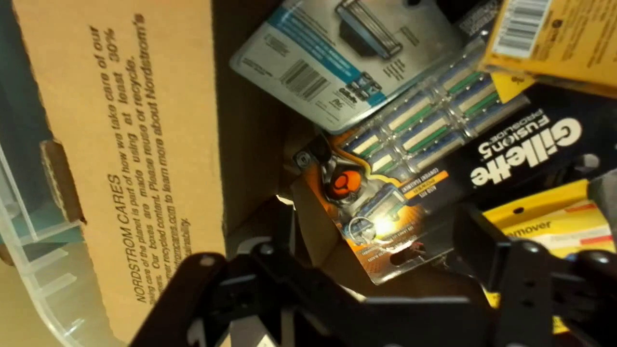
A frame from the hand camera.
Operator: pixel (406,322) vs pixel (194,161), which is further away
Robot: Pixel (194,161).
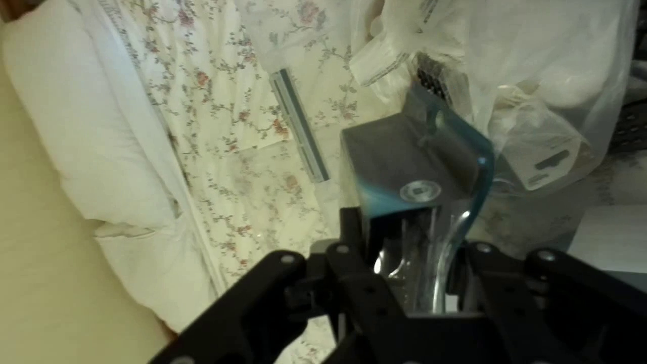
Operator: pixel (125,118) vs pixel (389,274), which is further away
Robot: Pixel (125,118).
